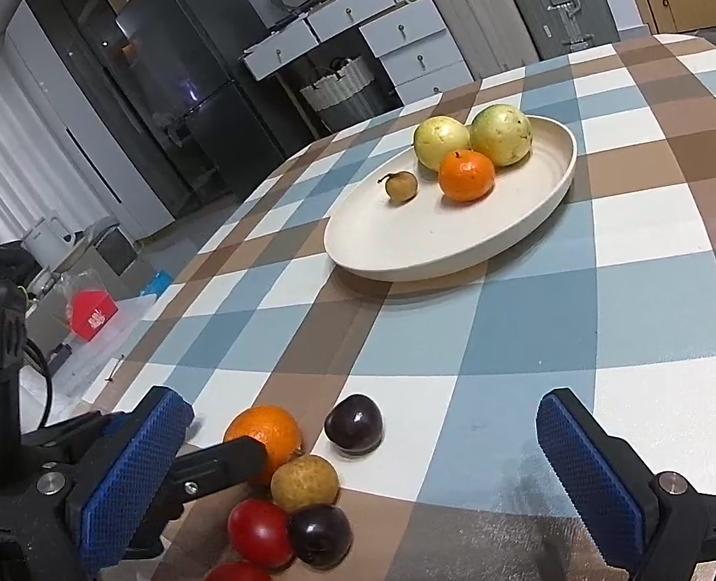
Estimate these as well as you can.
foreground pick, pixel <371, 153> vs pixel <274, 71> = pixel <371, 153>
pixel <217, 201> to pixel <386, 42> depth separation (metres) = 1.3
shallower of pixel <176, 251> and pixel <435, 502> = pixel <435, 502>
pixel <371, 153> / pixel <176, 251> distance (metres) = 2.7
